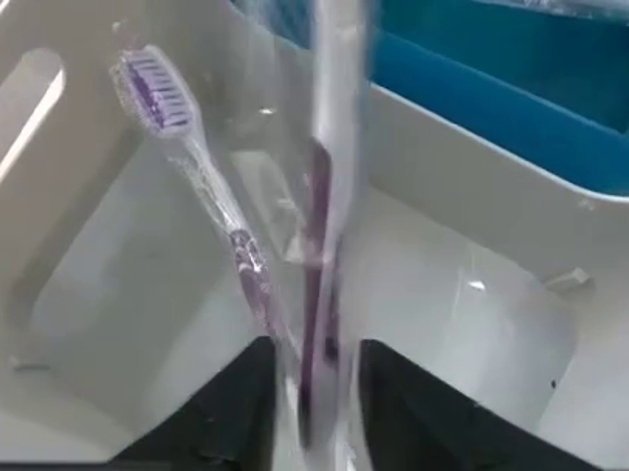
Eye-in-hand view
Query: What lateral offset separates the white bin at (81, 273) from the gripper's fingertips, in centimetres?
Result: Around 8.5 centimetres left.
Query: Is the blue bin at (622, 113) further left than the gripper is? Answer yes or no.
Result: no
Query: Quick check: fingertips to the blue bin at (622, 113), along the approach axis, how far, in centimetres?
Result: Something like 10.6 centimetres.
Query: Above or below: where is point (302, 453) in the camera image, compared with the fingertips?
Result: In the camera image, point (302, 453) is below the fingertips.
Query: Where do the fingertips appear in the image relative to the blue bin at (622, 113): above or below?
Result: In the image, the fingertips are below the blue bin at (622, 113).
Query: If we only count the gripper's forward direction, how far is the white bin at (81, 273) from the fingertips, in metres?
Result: 0.088 metres along the approach axis.
